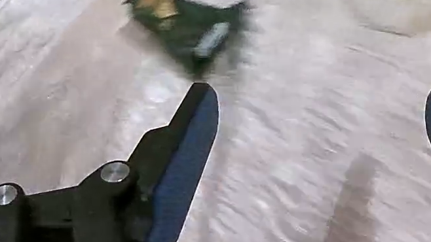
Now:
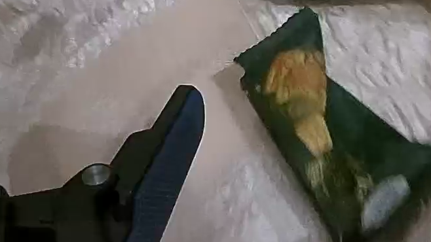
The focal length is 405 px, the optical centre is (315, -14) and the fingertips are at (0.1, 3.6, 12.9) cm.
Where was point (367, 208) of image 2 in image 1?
[203, 41]
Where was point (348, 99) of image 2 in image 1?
[189, 2]
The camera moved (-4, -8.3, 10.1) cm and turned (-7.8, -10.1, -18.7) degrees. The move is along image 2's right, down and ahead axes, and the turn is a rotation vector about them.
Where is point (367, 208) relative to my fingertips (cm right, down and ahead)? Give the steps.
Same point in image 1: (203, 41)
Lens distortion: too large to triangulate
Depth by eye ~ 11.2 cm
Right of the camera ~ 1.6 cm
Down from the camera ~ 6.9 cm
Offset = (right, down, depth) - fingertips = (1.6, 6.9, 11.2) - (0.1, 3.6, 12.9) = (1.5, 3.3, -1.7) cm
If I closed now, would that point be between the fingertips? no
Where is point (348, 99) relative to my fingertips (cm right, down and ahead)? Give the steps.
Same point in image 1: (189, 2)
Lens distortion: small
Corrected for the turn = (189, 2) rotated by (7.8, 10.1, 18.7) degrees = (272, -81)
Parallax in y = -81 - 99 = -180 px
Pixels from centre = -81 - (-14) = -67 px
Depth = (focal length * move down - pixels from centre * move ahead) / parallax = (405 * (-8.3) - (-67) * 10.1) / (-180) = (-3361.5 - (-676.7)) / (-180) = -2684.8 / (-180) = 14.9 cm
Right of the camera ~ 1.3 cm
Down from the camera ~ 4.3 cm
Offset = (right, down, depth) - fingertips = (1.3, 4.3, 14.9) - (0.1, 3.6, 12.9) = (1.2, 0.7, 2.0) cm
If I closed now, would that point be between the fingertips? no
